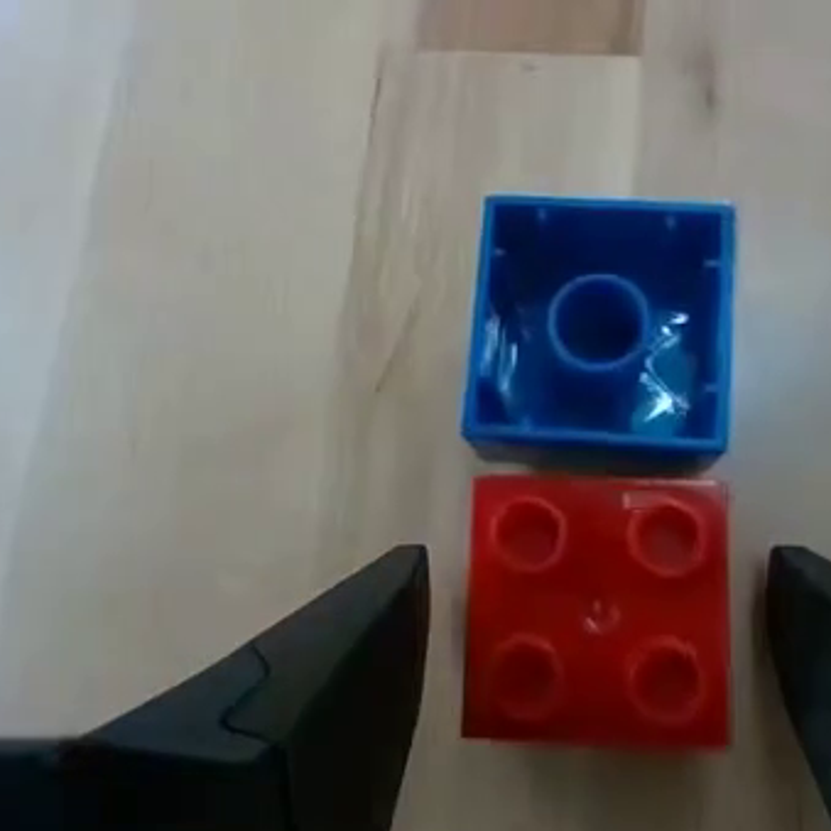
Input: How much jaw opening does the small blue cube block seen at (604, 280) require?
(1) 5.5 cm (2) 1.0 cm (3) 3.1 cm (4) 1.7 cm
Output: (3)
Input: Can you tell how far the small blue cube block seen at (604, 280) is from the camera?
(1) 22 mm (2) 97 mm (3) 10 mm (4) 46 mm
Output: (2)
